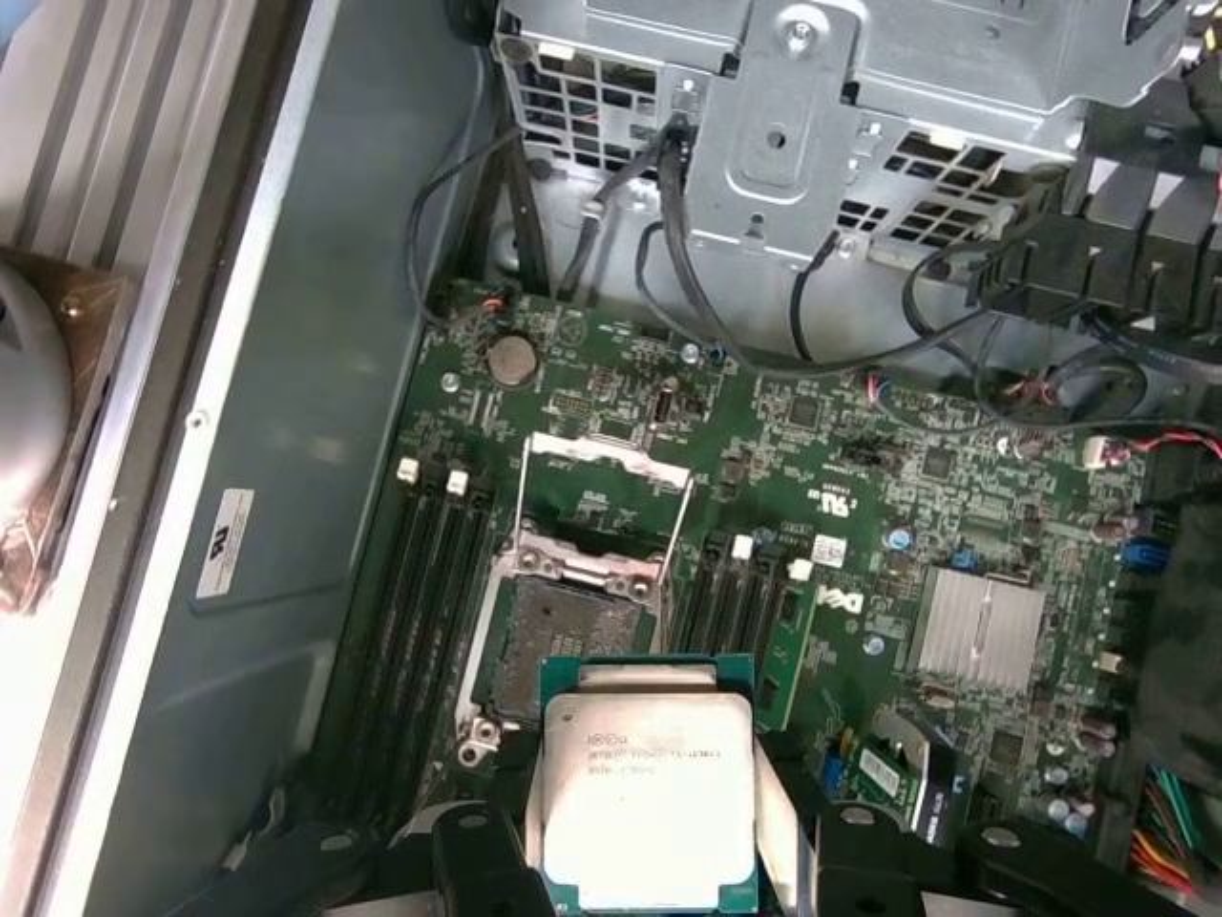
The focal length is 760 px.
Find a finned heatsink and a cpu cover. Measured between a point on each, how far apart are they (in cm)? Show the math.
Finned heatsink: pixel (986, 631), depth ~ 29.8 cm
Cpu cover: pixel (602, 486), depth ~ 31.4 cm
Gap across the image ~ 16.2 cm
Depth gap = 31.4 - 29.8 = 1.6 cm
Straight-line distance = sqrt(gap across the image**2 + depth gap**2) = sqrt(16.2**2 + 1.6**2) = 16.3 cm
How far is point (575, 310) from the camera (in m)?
0.320
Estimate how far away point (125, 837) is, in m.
0.198
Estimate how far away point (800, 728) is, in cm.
30.5
